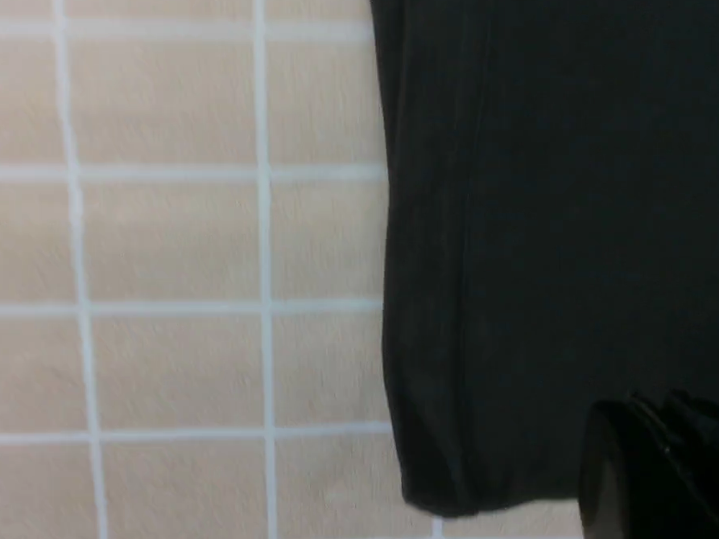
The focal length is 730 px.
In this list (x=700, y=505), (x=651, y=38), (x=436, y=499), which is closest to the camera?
(x=700, y=505)

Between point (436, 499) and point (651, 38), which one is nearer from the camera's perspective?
point (651, 38)

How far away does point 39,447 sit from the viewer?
0.20 metres

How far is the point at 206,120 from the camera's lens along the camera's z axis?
0.628 feet

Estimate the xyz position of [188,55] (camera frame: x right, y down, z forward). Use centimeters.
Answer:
(-4.4, -5.5, 18.9)

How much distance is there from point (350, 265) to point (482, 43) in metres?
0.07

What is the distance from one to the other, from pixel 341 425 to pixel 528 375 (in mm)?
56

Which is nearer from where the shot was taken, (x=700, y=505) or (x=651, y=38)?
(x=700, y=505)

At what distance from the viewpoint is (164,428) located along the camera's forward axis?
205mm

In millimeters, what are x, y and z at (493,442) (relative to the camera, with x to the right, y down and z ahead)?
(40, 51, 216)

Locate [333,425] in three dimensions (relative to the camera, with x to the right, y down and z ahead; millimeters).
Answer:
(-7, 45, 207)

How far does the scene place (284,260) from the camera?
7.80 inches

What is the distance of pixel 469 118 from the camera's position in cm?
19.2

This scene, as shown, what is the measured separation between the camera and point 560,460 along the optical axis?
21.8cm

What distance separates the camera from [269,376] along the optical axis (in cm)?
20.3

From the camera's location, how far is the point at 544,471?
21.9 cm

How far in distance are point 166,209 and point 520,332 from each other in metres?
0.10

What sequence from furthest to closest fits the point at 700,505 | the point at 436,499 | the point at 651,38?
the point at 436,499, the point at 651,38, the point at 700,505

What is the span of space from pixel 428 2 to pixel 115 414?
0.456 feet

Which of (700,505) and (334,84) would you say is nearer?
(700,505)

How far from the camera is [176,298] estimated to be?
0.20 meters

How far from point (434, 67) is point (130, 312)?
0.10 metres

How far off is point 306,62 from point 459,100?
0.04m
